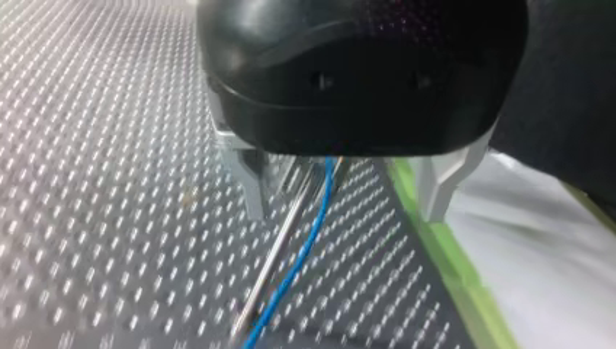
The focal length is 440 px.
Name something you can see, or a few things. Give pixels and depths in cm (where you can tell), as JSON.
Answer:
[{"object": "white sheet", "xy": [552, 240], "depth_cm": 58.8}, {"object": "blue cable", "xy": [304, 255]}, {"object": "thin plain post", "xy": [273, 252], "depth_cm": 25.8}]

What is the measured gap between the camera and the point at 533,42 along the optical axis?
2.529ft

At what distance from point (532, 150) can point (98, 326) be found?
0.793m

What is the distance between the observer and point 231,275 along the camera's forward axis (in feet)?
1.037

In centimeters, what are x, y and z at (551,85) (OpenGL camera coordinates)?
(41.5, 18.0, -77.1)

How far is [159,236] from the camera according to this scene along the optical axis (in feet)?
1.044

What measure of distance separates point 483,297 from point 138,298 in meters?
0.304

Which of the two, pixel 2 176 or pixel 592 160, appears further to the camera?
pixel 592 160

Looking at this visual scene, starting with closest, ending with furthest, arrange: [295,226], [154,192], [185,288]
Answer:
[295,226] < [185,288] < [154,192]

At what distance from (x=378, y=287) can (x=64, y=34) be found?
440 mm

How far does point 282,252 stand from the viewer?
0.851ft

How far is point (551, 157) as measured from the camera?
811mm

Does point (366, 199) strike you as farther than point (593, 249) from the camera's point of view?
No

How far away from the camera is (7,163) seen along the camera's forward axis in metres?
0.317

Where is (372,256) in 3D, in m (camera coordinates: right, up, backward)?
(0.054, -0.061, -0.397)

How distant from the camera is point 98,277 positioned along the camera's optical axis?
0.274 meters

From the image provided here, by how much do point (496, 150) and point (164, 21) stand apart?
63.2cm

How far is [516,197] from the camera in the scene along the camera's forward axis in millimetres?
671
